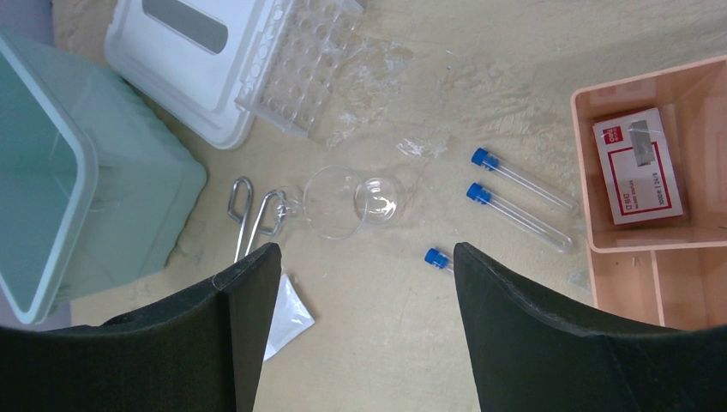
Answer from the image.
Input: What distance is the spot at x=275, y=385 from the camera at?
Output: 411 millimetres.
Input: How far away does the spot at x=377, y=309 sit from the point where this was shot?
Output: 347 millimetres.
Input: For this image, determine the depth of the compartment organiser near x=626, y=284.
Output: 246 millimetres.
Input: Now find how far the small white box near x=638, y=167 is from the compartment organiser near x=626, y=284.
Output: 77 millimetres.
Input: Give the 3D distance separating the spot at x=343, y=395 and the white lid near x=171, y=51.
Output: 437 millimetres.
Input: How far would I have to move to get from the spot at x=160, y=274 to the spot at x=497, y=103 in a straight line?
Output: 464 millimetres.
Input: Guess how far the small white box near x=638, y=167 is from the lens.
Output: 236 millimetres.
